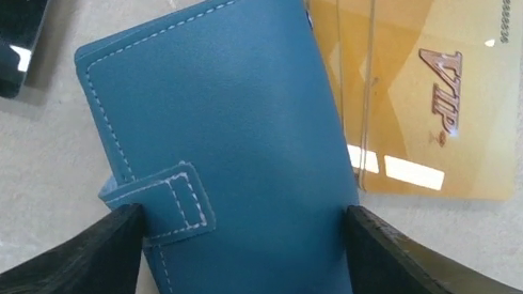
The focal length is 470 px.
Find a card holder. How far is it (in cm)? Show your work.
Pixel: (207, 89)
Edge pixels: (136, 203), (343, 137)
Size in pixels = √((343 − 136)² + (203 − 137)²) = 217 px
Actual size ≈ 6.7 cm
Depth = focal length × actual size / size in pixels = 470 × 6.7 / 217 = 14.5 cm
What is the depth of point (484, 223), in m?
0.176
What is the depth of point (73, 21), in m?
0.162
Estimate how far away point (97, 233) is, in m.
0.112
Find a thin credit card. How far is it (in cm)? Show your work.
Pixel: (440, 140)
Edge pixels: (370, 67), (518, 77)
Size in pixels = √((518 − 370)² + (77 − 67)²) = 148 px
Actual size ≈ 5.4 cm
Depth = focal length × actual size / size in pixels = 470 × 5.4 / 148 = 17.1 cm
